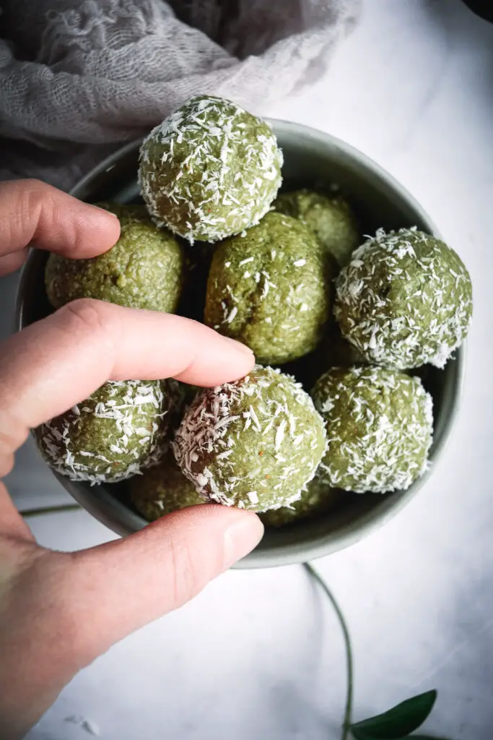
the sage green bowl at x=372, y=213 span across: 12.9 cm.
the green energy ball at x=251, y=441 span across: 3.8 cm.
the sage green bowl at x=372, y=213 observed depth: 30.4 cm.
